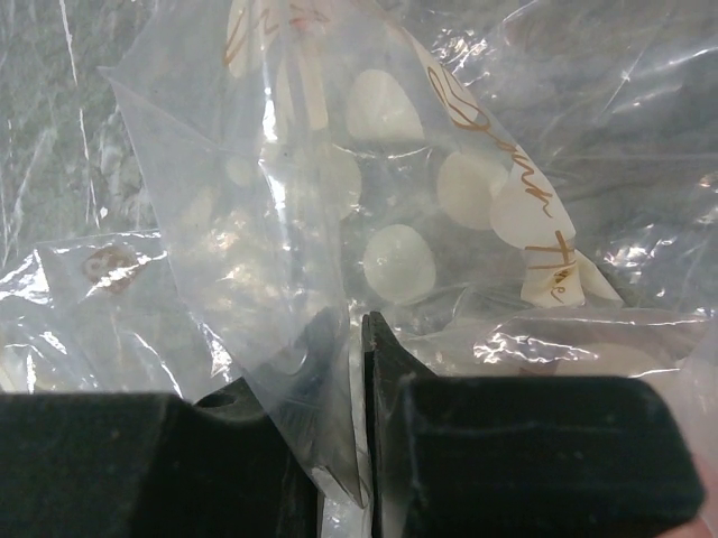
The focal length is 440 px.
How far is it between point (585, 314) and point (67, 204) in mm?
313

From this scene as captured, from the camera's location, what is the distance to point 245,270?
0.776 ft

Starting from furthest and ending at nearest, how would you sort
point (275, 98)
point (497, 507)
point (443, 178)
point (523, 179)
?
point (275, 98), point (443, 178), point (523, 179), point (497, 507)

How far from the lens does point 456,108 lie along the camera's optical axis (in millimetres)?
152

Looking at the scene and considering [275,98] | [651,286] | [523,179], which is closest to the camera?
[651,286]

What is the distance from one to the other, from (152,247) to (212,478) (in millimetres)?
244

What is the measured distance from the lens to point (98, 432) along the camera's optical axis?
0.03 metres

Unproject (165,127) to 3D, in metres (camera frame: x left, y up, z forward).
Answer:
(0.113, 0.078, 0.245)

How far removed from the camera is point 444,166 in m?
0.17

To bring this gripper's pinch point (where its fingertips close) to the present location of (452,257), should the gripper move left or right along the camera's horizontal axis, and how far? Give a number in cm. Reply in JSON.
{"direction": "right", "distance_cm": 3.7}

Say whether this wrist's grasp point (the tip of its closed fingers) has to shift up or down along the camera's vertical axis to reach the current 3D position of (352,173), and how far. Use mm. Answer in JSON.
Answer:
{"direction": "up", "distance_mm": 57}

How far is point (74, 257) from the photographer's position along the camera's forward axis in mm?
304

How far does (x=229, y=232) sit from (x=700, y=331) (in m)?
0.21

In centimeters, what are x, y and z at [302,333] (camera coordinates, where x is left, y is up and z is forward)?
(1.7, -1.8, 11.8)

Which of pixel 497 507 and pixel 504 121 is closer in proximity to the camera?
pixel 497 507

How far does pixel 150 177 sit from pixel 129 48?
0.07m

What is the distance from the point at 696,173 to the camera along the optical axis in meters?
0.11

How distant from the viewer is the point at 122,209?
25.6 cm

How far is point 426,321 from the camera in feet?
0.60

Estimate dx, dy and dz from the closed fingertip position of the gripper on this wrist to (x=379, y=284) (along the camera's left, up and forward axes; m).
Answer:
(-0.008, 0.009, 0.042)

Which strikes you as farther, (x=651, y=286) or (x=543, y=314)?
(x=543, y=314)

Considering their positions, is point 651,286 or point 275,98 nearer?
point 651,286

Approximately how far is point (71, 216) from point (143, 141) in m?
0.09

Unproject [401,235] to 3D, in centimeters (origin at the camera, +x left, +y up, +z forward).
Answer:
(-1.4, 1.2, 18.4)

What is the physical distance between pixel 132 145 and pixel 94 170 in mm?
43

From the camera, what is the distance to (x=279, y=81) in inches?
7.99

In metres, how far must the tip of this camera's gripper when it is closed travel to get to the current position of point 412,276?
0.04
